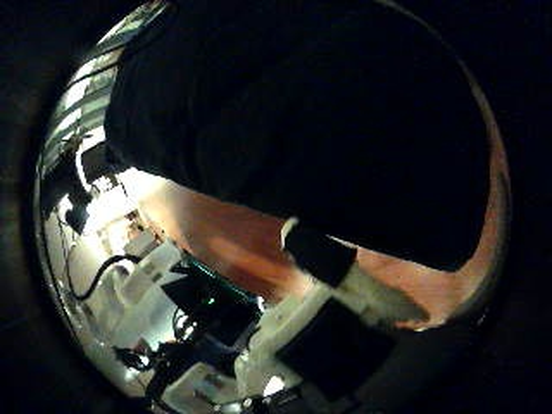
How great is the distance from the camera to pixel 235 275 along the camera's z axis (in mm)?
162

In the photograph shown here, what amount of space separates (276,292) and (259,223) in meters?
0.103

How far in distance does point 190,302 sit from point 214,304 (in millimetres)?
92

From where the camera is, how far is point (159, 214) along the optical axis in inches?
8.29

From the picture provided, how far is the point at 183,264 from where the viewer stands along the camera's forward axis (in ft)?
1.524

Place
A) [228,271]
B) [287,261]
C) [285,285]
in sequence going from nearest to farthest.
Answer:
1. [287,261]
2. [285,285]
3. [228,271]

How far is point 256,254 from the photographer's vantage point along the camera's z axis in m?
0.113

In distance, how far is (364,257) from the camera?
68mm

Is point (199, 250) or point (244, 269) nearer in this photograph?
point (244, 269)

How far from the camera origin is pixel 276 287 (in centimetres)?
12.9

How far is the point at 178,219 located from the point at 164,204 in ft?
0.128

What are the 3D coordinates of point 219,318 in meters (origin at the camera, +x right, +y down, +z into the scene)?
(-0.179, 0.396, 0.334)

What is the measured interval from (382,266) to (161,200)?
27.7 cm

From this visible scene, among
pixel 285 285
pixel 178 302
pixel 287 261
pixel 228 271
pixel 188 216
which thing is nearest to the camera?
pixel 287 261

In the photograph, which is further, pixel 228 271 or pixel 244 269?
pixel 228 271

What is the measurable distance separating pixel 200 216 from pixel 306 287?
127 millimetres

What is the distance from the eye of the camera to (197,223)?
0.449ft

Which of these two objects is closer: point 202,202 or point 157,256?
point 202,202

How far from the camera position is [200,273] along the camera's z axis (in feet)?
1.455

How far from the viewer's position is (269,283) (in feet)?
0.430

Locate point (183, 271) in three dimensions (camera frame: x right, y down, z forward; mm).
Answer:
(-378, 292, 448)

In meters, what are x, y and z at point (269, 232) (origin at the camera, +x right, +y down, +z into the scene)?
(-0.001, 0.020, 0.091)

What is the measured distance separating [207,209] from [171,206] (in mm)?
91
